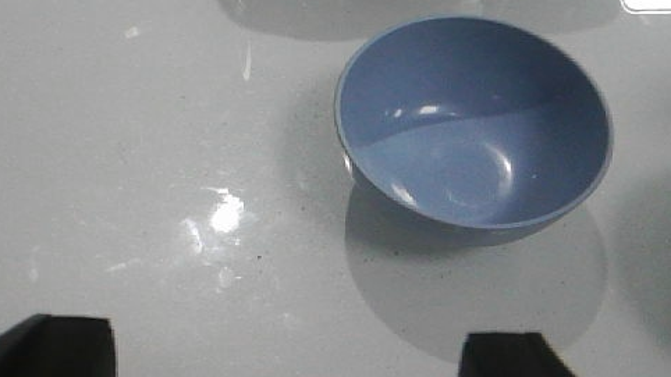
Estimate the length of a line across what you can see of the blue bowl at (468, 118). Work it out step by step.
True size ≈ 13.4 cm
Opposite edges: (341, 75), (602, 172)
Size in pixels = √((602 - 341)² + (172 - 75)²) = 278 px
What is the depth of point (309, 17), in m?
0.450
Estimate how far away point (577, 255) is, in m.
0.360
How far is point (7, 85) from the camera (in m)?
0.412
